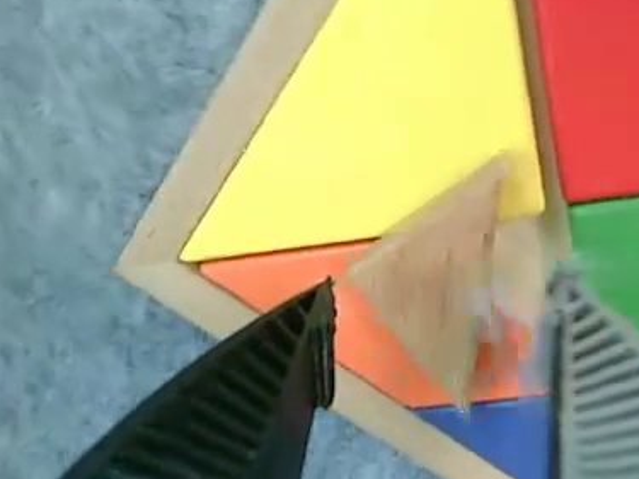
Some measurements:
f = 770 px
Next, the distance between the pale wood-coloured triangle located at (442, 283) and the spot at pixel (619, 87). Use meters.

0.043 m

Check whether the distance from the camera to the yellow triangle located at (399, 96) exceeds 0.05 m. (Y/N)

Y

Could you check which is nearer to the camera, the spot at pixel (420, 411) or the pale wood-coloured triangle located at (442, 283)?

the pale wood-coloured triangle located at (442, 283)

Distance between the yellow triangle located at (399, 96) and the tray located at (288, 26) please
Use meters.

0.022 m

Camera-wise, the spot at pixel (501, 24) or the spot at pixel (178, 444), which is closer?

the spot at pixel (178, 444)

